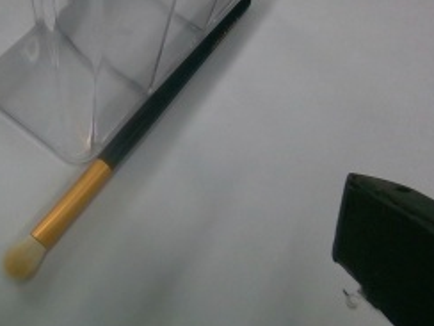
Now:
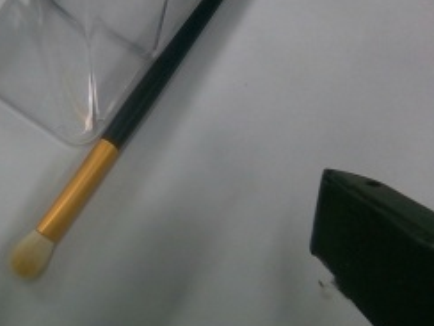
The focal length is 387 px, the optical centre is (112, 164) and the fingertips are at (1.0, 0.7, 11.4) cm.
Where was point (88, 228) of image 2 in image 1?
[78, 238]
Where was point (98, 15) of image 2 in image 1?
[104, 54]
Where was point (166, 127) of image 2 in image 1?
[156, 154]
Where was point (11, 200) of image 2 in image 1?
[9, 208]
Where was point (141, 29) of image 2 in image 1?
[139, 69]
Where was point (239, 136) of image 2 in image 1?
[222, 167]
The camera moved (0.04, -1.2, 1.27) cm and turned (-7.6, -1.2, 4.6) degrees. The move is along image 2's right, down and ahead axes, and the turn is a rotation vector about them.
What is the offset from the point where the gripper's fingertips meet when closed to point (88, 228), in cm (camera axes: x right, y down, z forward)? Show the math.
Same point in image 1: (78, 238)
Lens distortion: small
Without the rotation = (78, 238) rotated by (7.6, 1.2, -4.6) degrees = (91, 188)
Shift in y = 188 − 228 = -40 px
Pixels from centre = 188 − 164 = 24 px
Depth = (focal length × move down − pixels from centre × move ahead) ÷ shift = (387 × (-1.2) − 24 × 1.27) ÷ (-40) = (-464.4 − 30.48) ÷ (-40) = -494.88 ÷ (-40) = 12.4 cm
Right of the camera = (x − centre x) × depth ÷ focal length = (88 − 112) × 12.4 ÷ 387 = -0.8 cm
Down from the camera = (y − centre y) × depth ÷ focal length = (228 − 164) × 12.4 ÷ 387 = 2.1 cm
Offset = (right, down, depth) − fingertips = (-0.8, 2.1, 12.4) − (1.0, 0.7, 11.4) = (-1.8, 1.4, 1.0) cm
Is that point where the fingertips would close? maybe
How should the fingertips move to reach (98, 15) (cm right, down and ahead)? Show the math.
Same point in image 1: (104, 54)
Lens distortion: small
Without the rotation = (104, 54) rotated by (7.6, 1.2, -4.6) degrees = (101, -3)
Shift in y = -3 − 15 = -18 px
Pixels from centre = -3 − 164 = -167 px
Depth = (focal length × move down − pixels from centre × move ahead) ÷ shift = (387 × (-1.2) − (-167) × 1.27) ÷ (-18) = (-464.4 − (-212.09)) ÷ (-18) = -252.31 ÷ (-18) = 14.0 cm
Right of the camera = (x − centre x) × depth ÷ focal length = (98 − 112) × 14.0 ÷ 387 = -0.5 cm
Down from the camera = (y − centre y) × depth ÷ focal length = (15 − 164) × 14.0 ÷ 387 = -5.4 cm
Offset = (right, down, depth) − fingertips = (-0.5, -5.4, 14.0) − (1.0, 0.7, 11.4) = (-1.5, -6.1, 2.6) cm
Is that point where the fingertips would close? no
